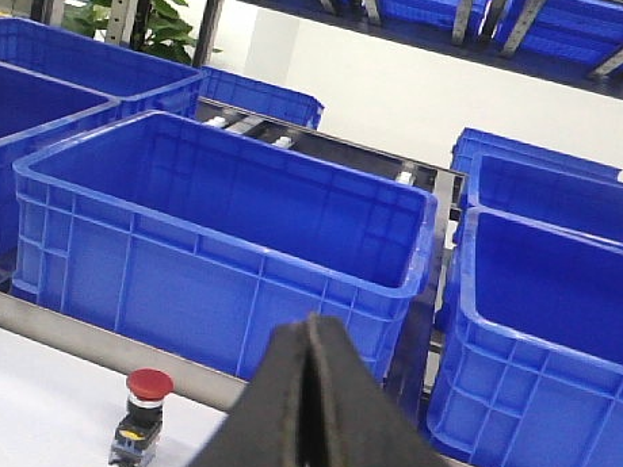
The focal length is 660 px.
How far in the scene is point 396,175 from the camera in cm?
145.7

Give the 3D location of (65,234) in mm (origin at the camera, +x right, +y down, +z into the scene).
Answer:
(-245, 1, 663)

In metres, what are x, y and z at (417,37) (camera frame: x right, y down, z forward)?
(0.345, -0.637, 2.124)

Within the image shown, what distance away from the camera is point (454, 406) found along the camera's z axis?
0.62 metres

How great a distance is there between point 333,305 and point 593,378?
0.22m

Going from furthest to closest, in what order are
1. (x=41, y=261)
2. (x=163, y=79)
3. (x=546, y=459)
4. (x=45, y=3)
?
(x=45, y=3) → (x=163, y=79) → (x=41, y=261) → (x=546, y=459)

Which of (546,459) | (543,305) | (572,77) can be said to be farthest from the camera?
(572,77)

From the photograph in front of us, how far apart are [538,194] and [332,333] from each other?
105.0 centimetres

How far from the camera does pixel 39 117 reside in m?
0.98

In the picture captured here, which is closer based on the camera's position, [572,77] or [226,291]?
[226,291]

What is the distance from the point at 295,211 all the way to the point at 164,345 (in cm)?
27.8

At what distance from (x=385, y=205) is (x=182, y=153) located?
11.21 inches

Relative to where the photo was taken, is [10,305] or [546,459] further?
[10,305]

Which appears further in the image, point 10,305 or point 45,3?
point 45,3

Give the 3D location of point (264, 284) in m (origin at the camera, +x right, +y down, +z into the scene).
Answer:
(-0.044, 0.048, 0.622)

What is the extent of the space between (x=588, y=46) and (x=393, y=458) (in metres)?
1.92

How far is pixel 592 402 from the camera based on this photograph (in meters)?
0.57

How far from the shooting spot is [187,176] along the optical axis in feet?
2.98

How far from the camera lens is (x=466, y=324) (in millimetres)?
593

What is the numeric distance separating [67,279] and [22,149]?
17.3cm

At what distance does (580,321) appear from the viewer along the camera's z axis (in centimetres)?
83.5

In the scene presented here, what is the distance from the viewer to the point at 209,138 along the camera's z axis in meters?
0.88

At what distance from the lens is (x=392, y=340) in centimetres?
63.2
